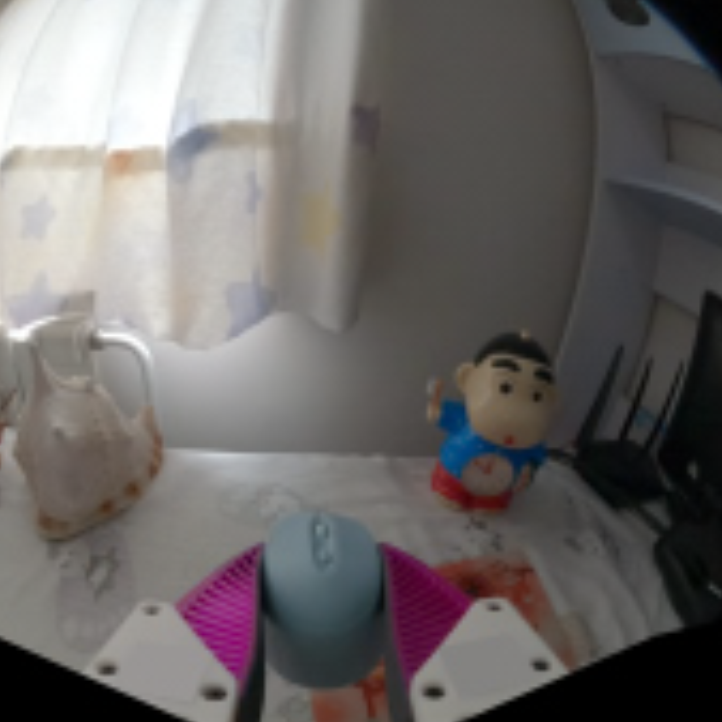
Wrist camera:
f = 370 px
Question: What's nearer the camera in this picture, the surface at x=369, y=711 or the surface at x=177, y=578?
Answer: The surface at x=369, y=711.

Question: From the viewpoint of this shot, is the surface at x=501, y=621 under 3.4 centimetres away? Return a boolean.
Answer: False

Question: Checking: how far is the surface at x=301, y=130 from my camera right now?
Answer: 51 centimetres.

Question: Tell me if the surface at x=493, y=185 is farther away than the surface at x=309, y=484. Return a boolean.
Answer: True

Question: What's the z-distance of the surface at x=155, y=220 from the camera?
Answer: 45 centimetres.

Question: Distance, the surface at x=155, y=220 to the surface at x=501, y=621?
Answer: 57 centimetres.

